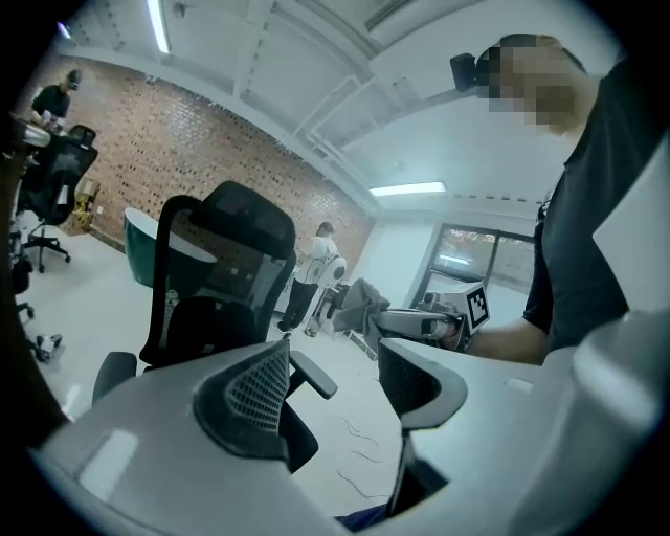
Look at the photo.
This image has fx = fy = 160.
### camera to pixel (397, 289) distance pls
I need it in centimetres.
about 260.3 cm

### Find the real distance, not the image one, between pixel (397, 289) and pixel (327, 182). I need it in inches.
about 89.3 in

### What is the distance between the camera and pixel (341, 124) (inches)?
about 70.1 in

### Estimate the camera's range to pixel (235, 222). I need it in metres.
about 0.457 m

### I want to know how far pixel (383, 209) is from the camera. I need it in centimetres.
about 333.3 cm

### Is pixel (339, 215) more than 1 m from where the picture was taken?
yep

